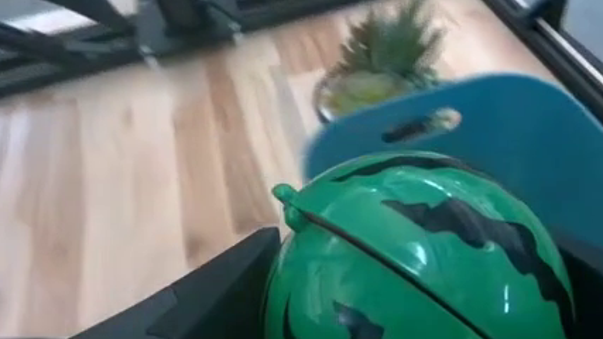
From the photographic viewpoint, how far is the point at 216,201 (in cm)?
43.0

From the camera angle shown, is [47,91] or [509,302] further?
[47,91]

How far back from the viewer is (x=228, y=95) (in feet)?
1.694

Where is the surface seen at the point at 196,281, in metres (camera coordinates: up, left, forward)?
(-0.019, 0.017, 0.079)

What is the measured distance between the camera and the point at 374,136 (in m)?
0.319

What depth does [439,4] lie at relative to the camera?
0.560 m

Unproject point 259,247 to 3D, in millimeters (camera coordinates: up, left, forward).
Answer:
(-16, 8, 95)

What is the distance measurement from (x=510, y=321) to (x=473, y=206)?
0.019m

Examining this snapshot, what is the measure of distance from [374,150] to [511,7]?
321 millimetres

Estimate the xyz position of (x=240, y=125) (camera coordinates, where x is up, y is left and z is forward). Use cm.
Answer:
(4.6, 6.1, 48.5)

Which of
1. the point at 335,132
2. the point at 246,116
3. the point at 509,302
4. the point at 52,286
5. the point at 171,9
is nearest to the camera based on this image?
the point at 509,302

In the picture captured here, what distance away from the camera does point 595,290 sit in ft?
0.246

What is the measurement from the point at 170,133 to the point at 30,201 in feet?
0.461

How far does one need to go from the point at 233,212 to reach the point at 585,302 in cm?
35.8

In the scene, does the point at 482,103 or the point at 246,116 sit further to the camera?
the point at 246,116

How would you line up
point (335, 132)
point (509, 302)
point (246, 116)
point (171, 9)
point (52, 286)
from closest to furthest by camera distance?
point (509, 302)
point (335, 132)
point (52, 286)
point (246, 116)
point (171, 9)

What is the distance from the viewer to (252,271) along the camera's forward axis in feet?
0.293

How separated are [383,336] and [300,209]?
26 mm

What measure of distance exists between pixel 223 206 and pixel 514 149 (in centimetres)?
25.3

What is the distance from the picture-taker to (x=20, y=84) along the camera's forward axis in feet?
1.875

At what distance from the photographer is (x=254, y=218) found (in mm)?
410

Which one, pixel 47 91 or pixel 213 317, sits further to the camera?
pixel 47 91

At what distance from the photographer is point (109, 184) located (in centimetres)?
46.5
